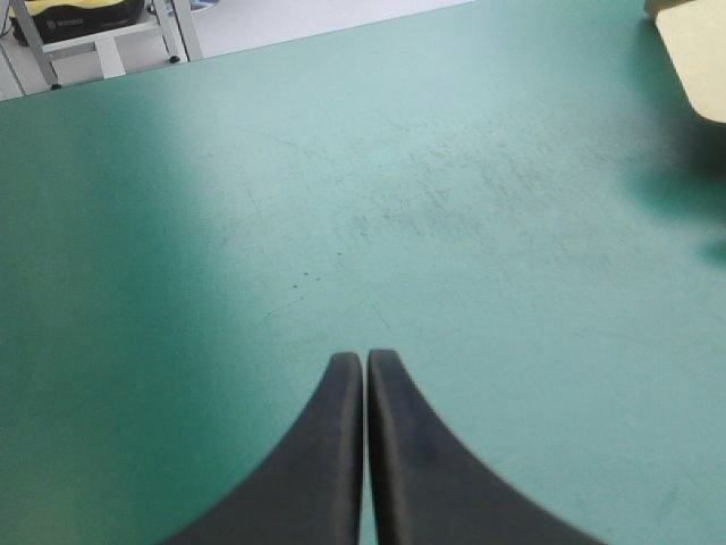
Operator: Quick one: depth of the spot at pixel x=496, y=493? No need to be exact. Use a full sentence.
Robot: The range from the camera to the spot at pixel x=496, y=493 is 7 cm.
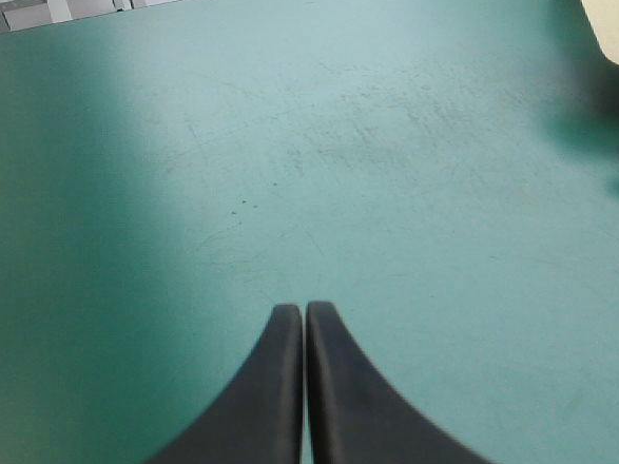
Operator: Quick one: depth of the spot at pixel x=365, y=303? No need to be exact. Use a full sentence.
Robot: The range from the camera to the spot at pixel x=365, y=303 is 32 cm.
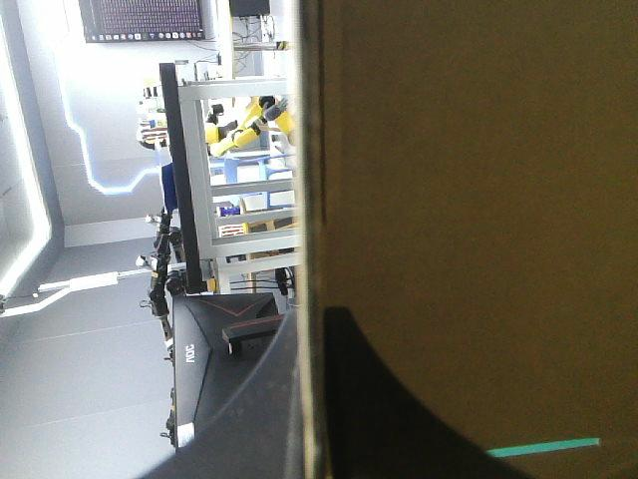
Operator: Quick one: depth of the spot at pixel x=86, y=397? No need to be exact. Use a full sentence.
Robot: The range from the camera to the spot at pixel x=86, y=397 is 373 cm.
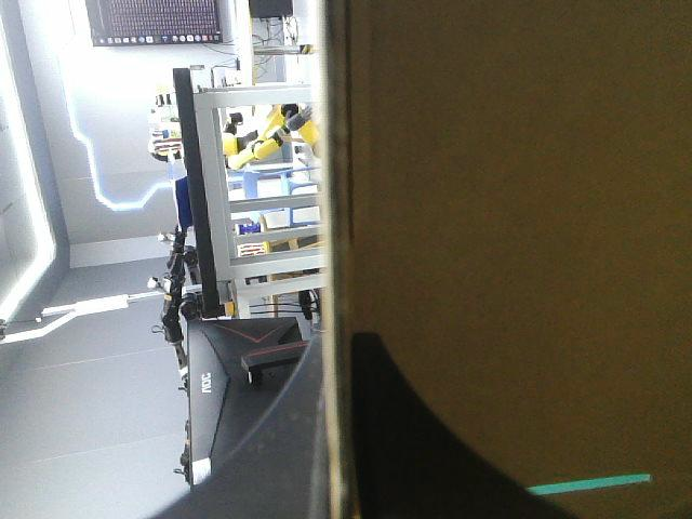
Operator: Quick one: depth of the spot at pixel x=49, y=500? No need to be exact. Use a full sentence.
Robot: The range from the camera to the spot at pixel x=49, y=500 is 326 cm.
